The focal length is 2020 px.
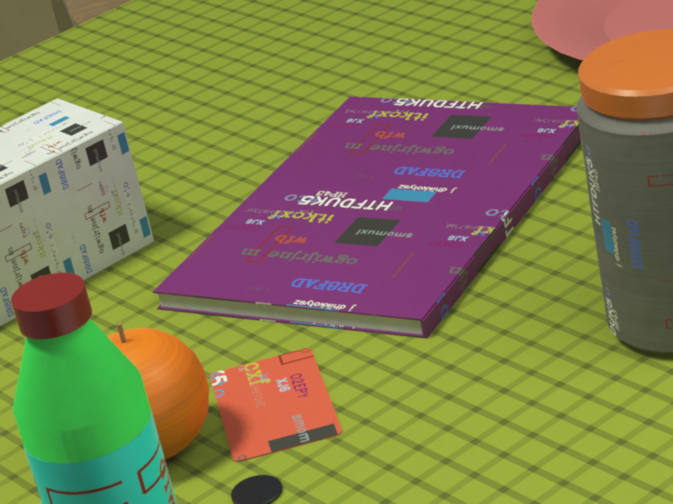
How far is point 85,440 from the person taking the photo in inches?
31.75

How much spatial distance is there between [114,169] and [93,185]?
0.053 feet

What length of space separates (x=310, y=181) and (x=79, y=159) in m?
0.140

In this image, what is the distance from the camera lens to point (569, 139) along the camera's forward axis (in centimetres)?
117.4

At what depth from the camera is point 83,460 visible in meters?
0.811

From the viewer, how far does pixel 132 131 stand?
132.5 cm

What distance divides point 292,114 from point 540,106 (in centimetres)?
17.4

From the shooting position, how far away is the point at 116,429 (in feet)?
2.658

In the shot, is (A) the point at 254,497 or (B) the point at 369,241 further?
(B) the point at 369,241

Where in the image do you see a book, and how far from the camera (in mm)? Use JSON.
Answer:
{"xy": [378, 216], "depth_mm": 1131}

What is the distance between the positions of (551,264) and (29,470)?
294 mm

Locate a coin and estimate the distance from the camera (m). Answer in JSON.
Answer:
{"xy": [256, 490], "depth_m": 0.935}

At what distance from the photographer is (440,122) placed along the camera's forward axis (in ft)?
4.012

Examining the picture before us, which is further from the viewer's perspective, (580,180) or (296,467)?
(580,180)

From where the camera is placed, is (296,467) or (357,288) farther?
(357,288)

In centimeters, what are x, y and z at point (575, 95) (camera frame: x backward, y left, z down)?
(-124.9, -14.8, -9.7)

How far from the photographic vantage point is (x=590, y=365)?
979 millimetres

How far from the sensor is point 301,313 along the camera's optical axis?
1.063 metres

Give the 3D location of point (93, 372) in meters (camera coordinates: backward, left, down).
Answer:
(-0.805, 0.097, 0.048)
